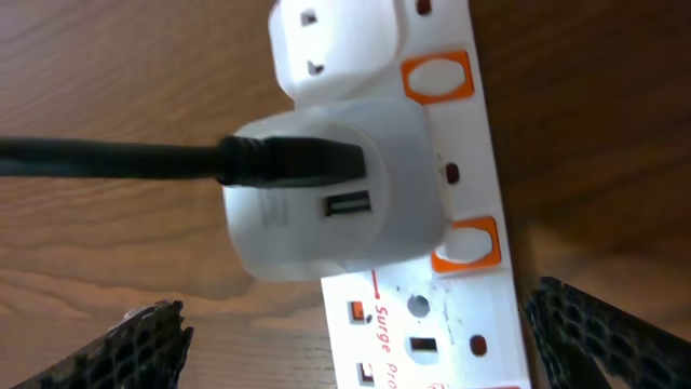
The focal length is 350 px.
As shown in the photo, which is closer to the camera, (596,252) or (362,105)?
(362,105)

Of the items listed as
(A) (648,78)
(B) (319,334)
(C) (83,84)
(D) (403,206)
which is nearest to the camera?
(D) (403,206)

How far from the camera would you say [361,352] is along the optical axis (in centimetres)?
12.6

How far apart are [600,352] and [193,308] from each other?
0.627ft

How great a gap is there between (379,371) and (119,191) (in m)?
0.195

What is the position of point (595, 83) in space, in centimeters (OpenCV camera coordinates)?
(8.5, -3.6, 11.6)

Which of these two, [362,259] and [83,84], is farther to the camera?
[83,84]

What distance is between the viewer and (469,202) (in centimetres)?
11.2

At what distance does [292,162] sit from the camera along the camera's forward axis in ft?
0.208

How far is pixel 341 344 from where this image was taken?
129 millimetres

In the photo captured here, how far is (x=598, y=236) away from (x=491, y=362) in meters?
0.055

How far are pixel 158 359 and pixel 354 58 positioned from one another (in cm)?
10.5

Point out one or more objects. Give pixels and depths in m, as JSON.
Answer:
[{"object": "white adapter", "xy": [336, 200], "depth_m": 0.090}, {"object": "strip", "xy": [433, 323], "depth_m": 0.114}]

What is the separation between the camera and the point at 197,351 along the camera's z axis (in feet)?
0.649

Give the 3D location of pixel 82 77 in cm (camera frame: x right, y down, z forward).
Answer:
(-17.6, -7.8, 23.5)

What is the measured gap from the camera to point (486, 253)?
0.111 metres

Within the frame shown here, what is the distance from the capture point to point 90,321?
24.1 cm

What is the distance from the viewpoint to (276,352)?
0.573 feet
